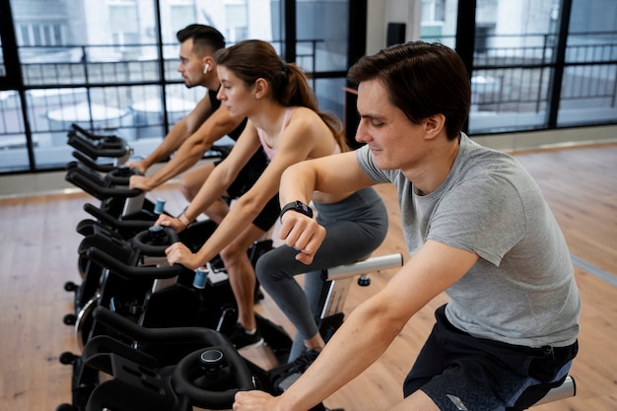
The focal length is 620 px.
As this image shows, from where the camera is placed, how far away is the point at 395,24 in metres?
5.88

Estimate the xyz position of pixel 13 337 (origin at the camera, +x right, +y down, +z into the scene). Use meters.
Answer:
(-1.46, 0.65, 3.07)

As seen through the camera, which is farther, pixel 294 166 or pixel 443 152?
pixel 294 166

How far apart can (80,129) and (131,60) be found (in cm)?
210

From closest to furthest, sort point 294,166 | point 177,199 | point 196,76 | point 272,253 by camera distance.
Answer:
point 294,166 → point 272,253 → point 196,76 → point 177,199

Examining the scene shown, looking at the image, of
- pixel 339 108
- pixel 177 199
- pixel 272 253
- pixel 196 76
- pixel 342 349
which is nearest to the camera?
pixel 342 349

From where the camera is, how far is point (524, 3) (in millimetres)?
6660

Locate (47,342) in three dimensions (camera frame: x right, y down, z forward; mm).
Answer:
(-1272, 668, 3027)

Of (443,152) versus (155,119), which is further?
(155,119)

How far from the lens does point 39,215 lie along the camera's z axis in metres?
4.90

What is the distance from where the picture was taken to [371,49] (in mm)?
6195

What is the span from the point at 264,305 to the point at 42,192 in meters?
3.01

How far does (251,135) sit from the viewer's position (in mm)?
2615

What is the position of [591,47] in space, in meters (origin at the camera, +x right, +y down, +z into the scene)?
(3.22, -1.79, 7.05)

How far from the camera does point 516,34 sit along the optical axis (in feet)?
22.0

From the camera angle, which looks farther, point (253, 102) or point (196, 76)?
point (196, 76)

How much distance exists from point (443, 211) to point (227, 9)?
4848mm

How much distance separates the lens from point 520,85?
695 centimetres

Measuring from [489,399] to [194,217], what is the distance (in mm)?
1415

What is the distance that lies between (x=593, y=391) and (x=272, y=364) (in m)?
1.38

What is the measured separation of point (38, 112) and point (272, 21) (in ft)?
7.39

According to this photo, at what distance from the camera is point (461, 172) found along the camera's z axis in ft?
4.43

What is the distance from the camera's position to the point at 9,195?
538cm
